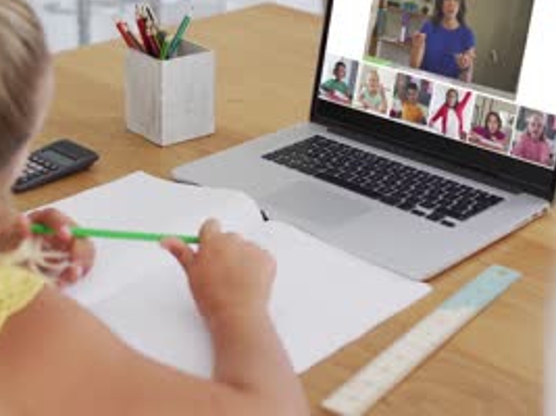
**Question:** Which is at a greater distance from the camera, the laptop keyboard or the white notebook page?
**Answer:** The laptop keyboard.

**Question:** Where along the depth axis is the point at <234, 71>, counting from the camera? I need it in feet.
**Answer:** 7.3ft.

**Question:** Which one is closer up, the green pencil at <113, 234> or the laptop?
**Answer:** The green pencil.

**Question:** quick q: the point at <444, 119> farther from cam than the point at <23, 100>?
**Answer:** Yep.

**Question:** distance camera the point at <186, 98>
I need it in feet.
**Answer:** 6.5ft.

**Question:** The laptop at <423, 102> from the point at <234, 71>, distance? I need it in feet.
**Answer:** 1.4ft.

